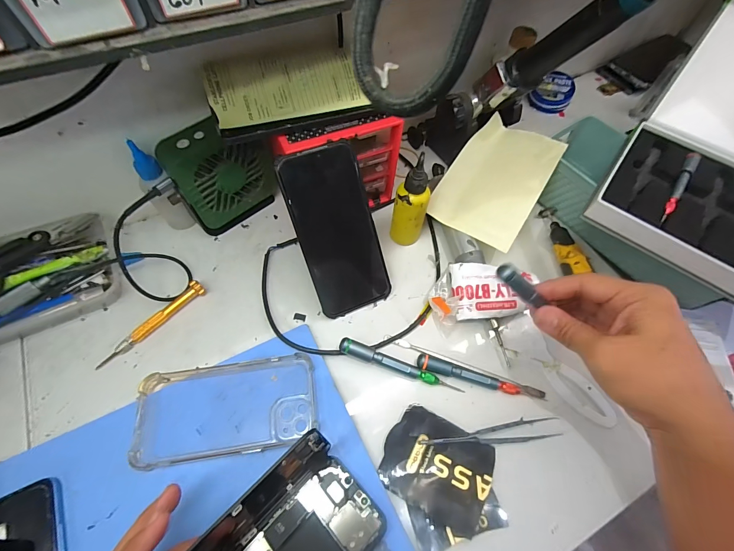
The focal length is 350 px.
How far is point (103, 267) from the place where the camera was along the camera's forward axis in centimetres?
36.9

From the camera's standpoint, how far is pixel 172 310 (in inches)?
13.71

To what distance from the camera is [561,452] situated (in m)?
0.31

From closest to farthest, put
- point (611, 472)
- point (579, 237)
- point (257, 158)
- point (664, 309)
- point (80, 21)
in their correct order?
point (80, 21) < point (664, 309) < point (611, 472) < point (257, 158) < point (579, 237)

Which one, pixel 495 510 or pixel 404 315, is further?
pixel 404 315

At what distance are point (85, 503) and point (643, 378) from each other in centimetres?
41.6

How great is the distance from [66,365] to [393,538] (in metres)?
0.33

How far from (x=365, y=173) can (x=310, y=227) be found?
0.12 metres

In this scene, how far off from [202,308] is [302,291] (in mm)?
104

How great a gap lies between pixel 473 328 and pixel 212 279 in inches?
11.28

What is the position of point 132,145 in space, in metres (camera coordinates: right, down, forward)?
(-0.222, -0.123, 0.326)

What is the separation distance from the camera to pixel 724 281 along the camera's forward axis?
30.4 cm

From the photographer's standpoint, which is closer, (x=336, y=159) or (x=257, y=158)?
(x=336, y=159)

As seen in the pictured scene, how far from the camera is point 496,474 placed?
0.30 metres

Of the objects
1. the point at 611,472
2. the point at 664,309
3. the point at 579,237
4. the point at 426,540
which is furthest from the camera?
the point at 579,237

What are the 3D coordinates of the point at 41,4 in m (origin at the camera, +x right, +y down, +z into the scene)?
(-0.150, -0.125, 0.158)

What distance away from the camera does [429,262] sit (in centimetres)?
40.2

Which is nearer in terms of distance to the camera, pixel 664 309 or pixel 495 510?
pixel 664 309

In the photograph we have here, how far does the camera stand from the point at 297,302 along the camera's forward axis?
37.1 cm

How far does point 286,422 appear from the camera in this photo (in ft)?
1.00

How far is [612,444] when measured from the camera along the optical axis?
312 mm

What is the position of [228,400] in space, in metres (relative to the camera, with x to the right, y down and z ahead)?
(-0.124, 0.111, 0.308)

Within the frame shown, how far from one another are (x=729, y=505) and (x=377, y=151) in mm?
390
